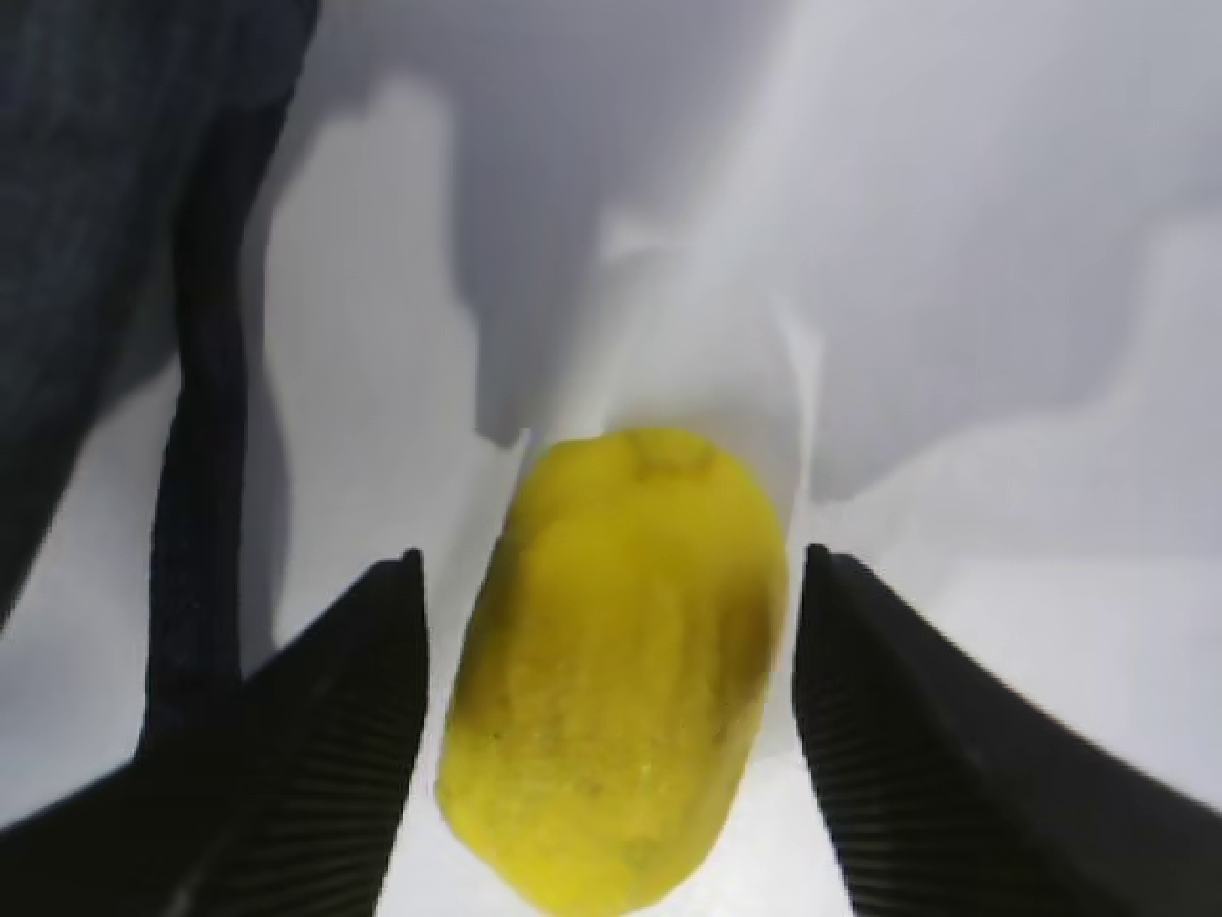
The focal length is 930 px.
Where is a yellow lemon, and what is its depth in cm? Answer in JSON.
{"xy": [631, 616], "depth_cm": 11.6}
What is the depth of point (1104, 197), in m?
0.131
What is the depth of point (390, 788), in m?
0.105
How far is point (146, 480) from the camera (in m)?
0.168
